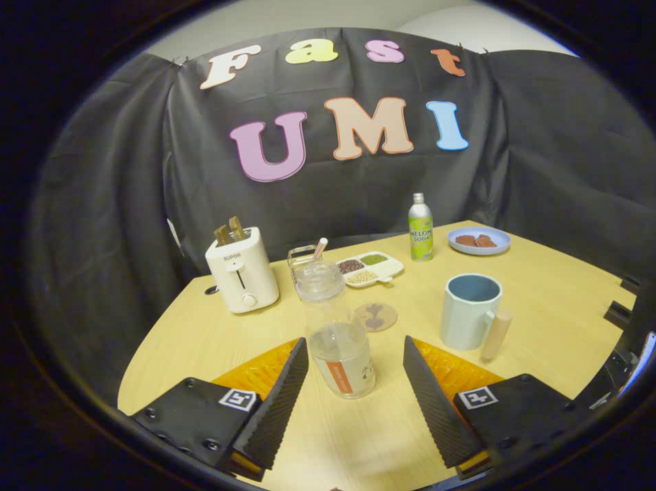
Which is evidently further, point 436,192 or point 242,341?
point 436,192

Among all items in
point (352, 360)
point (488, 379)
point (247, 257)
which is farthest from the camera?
point (247, 257)

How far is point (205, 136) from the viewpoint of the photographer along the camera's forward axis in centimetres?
66.0

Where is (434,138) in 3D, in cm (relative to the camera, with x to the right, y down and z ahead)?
(42.7, -53.2, 77.3)

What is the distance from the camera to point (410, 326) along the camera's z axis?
1.057 feet

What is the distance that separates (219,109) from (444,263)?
99.4 centimetres

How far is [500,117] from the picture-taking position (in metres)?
0.71

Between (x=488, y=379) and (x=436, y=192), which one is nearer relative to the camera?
(x=488, y=379)

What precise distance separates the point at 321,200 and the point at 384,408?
0.77m

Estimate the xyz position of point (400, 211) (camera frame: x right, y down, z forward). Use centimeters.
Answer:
(29.2, -16.3, 87.0)

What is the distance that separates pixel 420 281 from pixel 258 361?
42.0cm

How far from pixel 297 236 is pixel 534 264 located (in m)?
0.80

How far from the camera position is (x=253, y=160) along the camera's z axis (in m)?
0.73

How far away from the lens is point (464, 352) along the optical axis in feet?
0.78

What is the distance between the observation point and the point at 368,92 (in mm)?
688

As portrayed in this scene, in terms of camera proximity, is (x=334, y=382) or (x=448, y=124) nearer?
(x=334, y=382)

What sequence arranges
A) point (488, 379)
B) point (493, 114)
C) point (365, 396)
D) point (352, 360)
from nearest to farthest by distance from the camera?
point (488, 379) < point (352, 360) < point (365, 396) < point (493, 114)

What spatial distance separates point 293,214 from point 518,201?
3.670ft

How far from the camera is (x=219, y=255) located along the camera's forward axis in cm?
39.4

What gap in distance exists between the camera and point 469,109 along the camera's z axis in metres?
0.71

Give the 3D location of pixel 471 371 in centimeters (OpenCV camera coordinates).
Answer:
(6.8, 7.2, 7.6)

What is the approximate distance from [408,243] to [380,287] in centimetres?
28.8

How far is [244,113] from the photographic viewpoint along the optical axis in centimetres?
65.7
